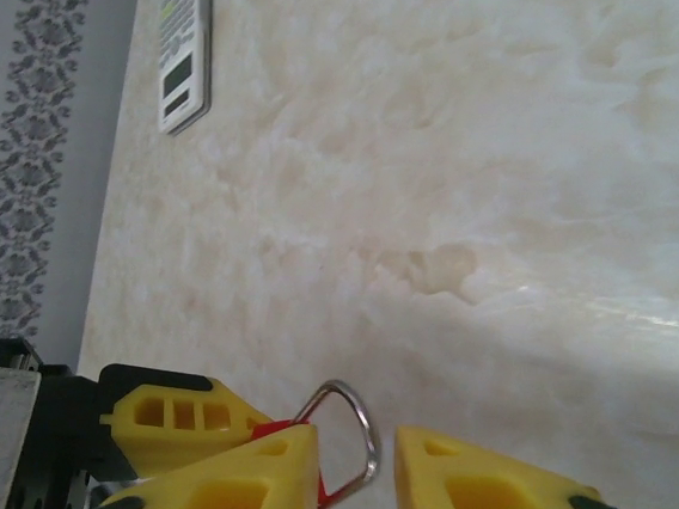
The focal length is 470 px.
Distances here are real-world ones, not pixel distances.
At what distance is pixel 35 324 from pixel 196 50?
0.462 meters

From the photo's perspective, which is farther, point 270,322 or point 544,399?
point 270,322

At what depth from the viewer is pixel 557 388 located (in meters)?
0.180

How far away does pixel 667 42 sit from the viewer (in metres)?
0.167

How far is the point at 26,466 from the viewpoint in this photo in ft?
0.459

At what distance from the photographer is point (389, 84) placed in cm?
26.4

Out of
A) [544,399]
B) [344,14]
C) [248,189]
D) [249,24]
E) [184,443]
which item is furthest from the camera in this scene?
[249,24]

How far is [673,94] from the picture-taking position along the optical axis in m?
0.163

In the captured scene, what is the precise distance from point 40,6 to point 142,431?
0.644 m

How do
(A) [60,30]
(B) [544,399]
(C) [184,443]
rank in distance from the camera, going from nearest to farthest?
(C) [184,443]
(B) [544,399]
(A) [60,30]

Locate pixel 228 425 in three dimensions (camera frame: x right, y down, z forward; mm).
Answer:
(-41, 64, 175)

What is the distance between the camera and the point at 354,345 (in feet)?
0.860

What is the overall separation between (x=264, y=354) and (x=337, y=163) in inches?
5.43

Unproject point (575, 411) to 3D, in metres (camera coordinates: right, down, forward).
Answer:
(0.091, 0.060, 0.175)

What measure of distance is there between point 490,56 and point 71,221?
2.039ft

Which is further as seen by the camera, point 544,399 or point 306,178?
point 306,178

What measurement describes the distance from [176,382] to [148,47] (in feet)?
1.610

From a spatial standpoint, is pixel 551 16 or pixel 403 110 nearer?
pixel 551 16

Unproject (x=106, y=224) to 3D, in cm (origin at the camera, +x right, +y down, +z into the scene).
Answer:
(-28.7, -3.7, 58.9)

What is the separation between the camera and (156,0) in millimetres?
540

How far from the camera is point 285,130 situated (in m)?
0.332

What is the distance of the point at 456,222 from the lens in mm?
223

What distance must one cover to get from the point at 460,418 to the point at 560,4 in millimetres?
185
